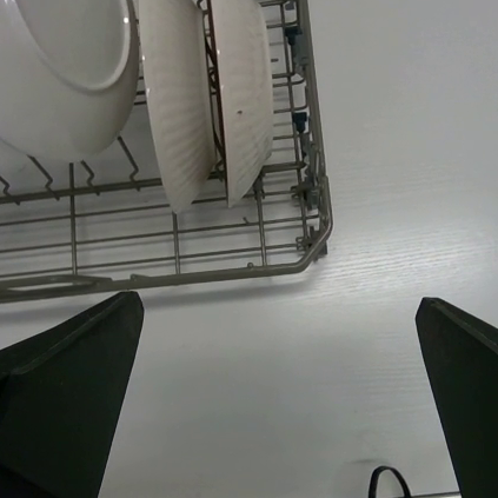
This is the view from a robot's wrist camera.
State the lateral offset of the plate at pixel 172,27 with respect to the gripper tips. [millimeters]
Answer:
left by 69 mm
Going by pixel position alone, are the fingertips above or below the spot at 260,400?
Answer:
above
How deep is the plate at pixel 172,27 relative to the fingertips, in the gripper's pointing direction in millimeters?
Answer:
227 mm
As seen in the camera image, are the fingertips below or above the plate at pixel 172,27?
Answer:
below
